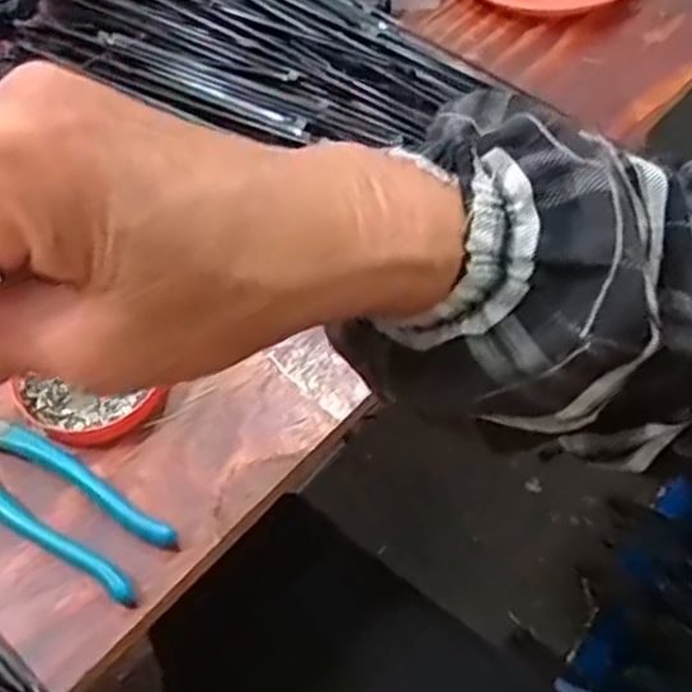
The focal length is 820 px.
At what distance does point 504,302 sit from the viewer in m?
0.218

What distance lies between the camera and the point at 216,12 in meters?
0.549

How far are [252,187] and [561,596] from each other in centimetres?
102.6

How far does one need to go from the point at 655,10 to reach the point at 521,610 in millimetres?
792

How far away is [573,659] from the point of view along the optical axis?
3.561 ft

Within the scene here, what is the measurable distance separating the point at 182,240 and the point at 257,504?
0.256 meters

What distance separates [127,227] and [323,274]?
45mm

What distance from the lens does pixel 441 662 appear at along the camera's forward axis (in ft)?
1.793

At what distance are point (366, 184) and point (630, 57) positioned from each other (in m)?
0.477

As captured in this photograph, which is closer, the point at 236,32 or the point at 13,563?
the point at 13,563

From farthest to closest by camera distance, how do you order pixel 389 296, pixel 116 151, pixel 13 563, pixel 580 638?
pixel 580 638
pixel 13 563
pixel 389 296
pixel 116 151

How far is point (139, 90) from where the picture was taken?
545 mm

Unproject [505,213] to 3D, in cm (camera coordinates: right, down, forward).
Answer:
(4.2, -3.5, 21.3)

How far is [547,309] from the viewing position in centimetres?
21.2

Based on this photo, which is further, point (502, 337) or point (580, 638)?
point (580, 638)

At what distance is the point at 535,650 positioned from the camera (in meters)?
1.109

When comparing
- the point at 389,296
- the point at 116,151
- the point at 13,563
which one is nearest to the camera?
the point at 116,151

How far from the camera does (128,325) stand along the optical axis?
17.5 cm

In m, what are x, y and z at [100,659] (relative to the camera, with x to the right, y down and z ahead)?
(-0.109, 0.139, 0.366)

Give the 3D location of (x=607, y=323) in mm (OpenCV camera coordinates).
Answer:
(67, -6, 209)

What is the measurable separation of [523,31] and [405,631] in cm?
43.9

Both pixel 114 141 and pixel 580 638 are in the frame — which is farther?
pixel 580 638

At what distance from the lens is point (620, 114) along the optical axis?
21.94 inches
